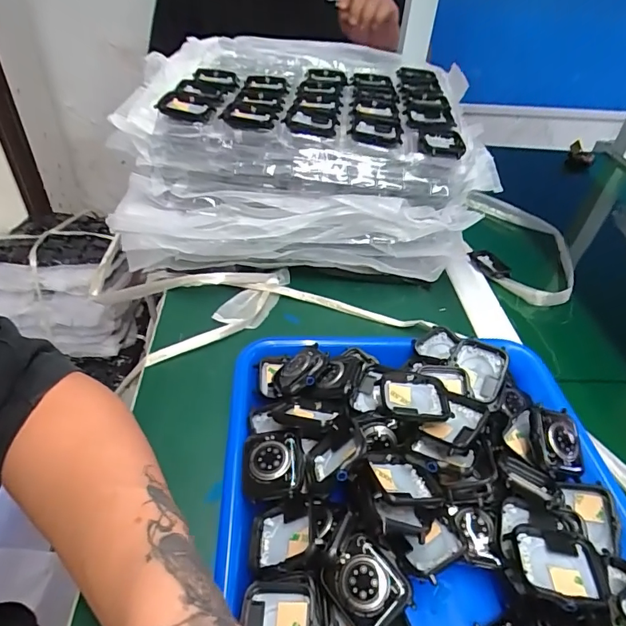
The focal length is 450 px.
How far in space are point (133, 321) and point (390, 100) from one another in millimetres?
864

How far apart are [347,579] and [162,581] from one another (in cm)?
10.8

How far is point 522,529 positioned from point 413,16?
642mm

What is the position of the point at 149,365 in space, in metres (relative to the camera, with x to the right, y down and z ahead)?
(-0.138, 0.044, 0.378)

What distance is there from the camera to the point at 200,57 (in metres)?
0.595

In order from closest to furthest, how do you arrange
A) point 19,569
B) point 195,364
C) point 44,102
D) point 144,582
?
point 144,582 < point 195,364 < point 19,569 < point 44,102

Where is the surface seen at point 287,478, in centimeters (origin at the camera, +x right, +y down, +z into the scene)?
(-1.5, 9.8, 26.7)

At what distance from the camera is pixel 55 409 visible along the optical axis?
0.271 m

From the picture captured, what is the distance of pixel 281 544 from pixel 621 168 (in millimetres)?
878

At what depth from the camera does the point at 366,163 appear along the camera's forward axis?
1.291 ft

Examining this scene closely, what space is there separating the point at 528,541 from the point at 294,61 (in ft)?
1.906

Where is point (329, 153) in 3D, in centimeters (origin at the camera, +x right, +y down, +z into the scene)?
(1.4, -13.8, 39.0)

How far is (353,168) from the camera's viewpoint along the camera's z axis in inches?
15.50

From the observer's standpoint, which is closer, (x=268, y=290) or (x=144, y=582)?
(x=144, y=582)

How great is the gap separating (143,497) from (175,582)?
53 millimetres

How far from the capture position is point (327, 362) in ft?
1.081

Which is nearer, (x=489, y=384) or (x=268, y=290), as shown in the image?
(x=489, y=384)

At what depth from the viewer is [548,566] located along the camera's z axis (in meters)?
0.243

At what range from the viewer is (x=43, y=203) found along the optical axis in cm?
120.2

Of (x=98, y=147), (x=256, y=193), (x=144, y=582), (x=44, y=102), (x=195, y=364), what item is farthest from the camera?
(x=98, y=147)

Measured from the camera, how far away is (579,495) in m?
0.285

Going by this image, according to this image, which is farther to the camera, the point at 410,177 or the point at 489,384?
the point at 410,177

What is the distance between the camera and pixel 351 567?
9.43 inches
